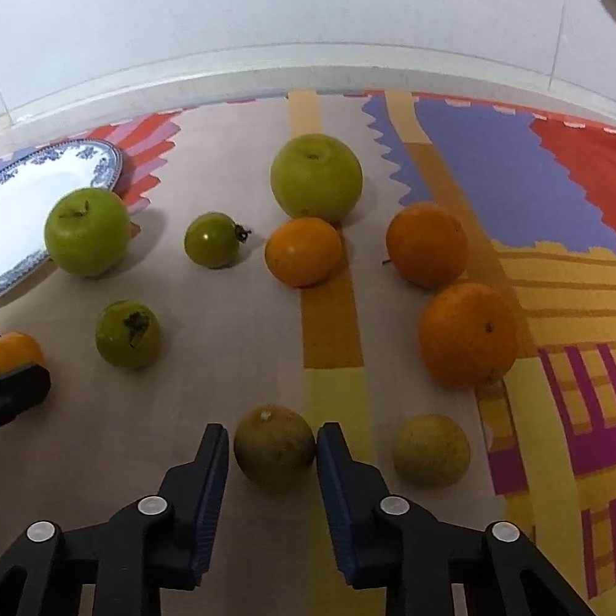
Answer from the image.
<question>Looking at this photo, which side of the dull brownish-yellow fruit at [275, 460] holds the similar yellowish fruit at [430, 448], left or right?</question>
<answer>right</answer>
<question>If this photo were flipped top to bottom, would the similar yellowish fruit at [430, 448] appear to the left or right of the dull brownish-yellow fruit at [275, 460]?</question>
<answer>right</answer>
